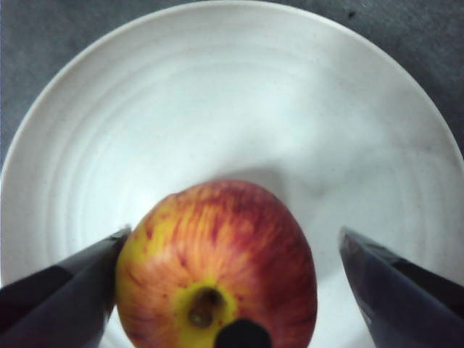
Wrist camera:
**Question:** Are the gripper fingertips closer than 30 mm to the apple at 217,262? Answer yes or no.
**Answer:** No.

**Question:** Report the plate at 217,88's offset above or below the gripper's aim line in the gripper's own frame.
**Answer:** Up: 5.5 cm.

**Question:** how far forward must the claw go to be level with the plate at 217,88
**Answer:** 4.0 cm.

